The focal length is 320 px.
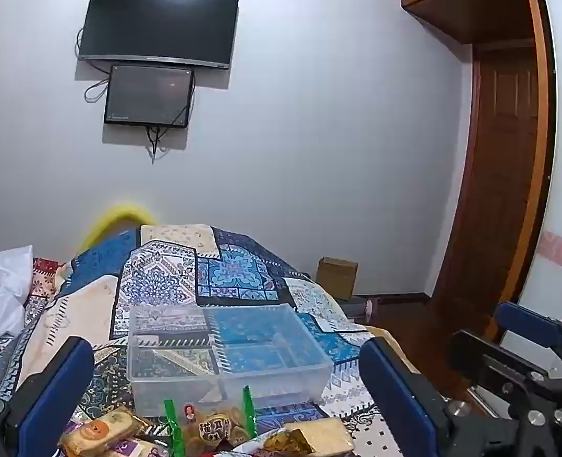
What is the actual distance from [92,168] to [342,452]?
152.5 cm

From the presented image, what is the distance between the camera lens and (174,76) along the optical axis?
1.282m

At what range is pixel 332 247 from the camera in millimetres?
1903

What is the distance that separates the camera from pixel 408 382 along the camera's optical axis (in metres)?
0.083

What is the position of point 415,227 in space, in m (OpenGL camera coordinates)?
(0.939, 0.016, -2.097)

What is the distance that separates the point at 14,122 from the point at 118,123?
1.893 ft

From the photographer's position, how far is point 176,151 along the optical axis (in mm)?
1454

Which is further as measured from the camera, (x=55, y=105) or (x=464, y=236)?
(x=464, y=236)

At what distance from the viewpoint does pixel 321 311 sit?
0.750 m

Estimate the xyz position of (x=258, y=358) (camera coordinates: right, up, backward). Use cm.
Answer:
(-3.1, -20.5, -47.7)

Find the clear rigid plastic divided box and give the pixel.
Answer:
(227,355)

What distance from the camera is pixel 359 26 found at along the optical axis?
1583 mm

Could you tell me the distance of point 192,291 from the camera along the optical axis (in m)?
0.669

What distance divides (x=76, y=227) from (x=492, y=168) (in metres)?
2.495

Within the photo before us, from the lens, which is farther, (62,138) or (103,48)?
(62,138)

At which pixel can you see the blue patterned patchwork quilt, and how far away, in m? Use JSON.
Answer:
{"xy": [170, 271], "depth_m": 0.677}

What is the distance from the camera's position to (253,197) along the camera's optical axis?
1.651 m

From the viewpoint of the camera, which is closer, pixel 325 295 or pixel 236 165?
pixel 325 295

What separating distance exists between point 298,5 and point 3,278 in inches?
71.77
